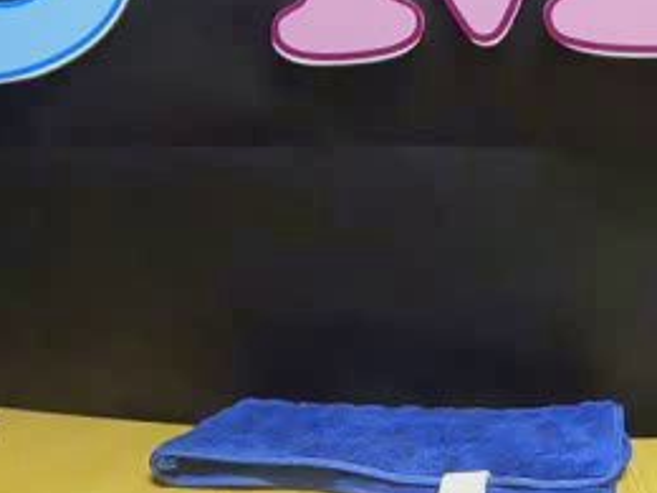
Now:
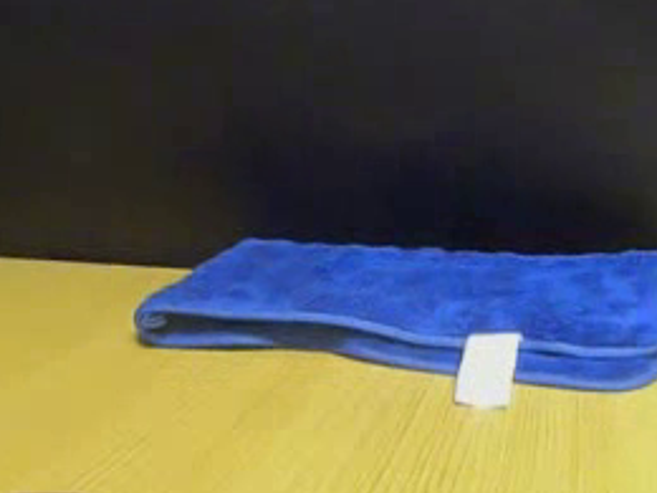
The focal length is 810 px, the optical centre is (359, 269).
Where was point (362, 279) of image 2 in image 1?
[350, 431]
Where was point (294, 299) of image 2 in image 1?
[291, 447]
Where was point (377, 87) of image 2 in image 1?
[361, 259]
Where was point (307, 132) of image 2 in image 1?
[299, 299]
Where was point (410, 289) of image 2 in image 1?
[392, 439]
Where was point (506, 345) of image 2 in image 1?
[476, 480]
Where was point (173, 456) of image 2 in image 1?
out of view
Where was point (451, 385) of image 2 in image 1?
out of view
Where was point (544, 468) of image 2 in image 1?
out of view
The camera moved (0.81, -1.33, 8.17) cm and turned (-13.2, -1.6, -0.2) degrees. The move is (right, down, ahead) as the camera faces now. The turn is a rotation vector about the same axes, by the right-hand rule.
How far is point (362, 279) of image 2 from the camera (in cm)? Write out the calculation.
Match in image 1: (350, 431)
Lens distortion: too large to triangulate
Depth: about 61.6 cm
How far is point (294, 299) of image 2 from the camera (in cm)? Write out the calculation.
Match in image 1: (291, 447)
Lens distortion: too large to triangulate
Depth: about 58.2 cm
